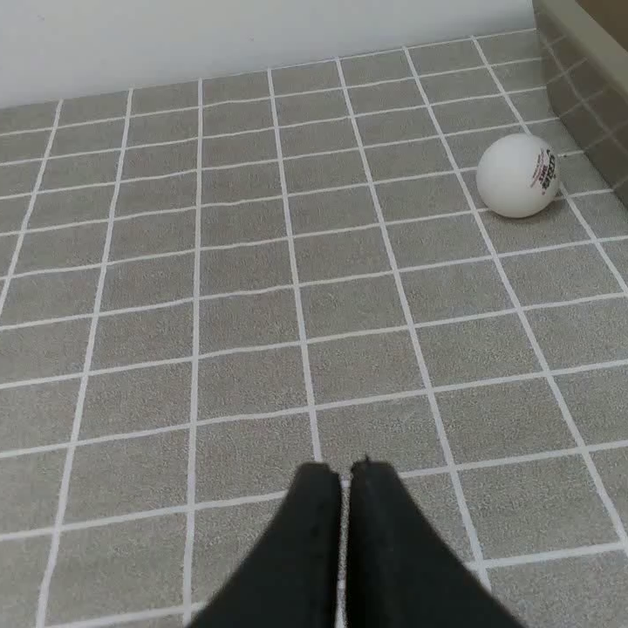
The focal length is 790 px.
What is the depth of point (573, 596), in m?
0.244
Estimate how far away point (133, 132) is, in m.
0.498
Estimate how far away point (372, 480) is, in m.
0.106
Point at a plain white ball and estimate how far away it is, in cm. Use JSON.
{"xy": [519, 171], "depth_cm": 37.5}
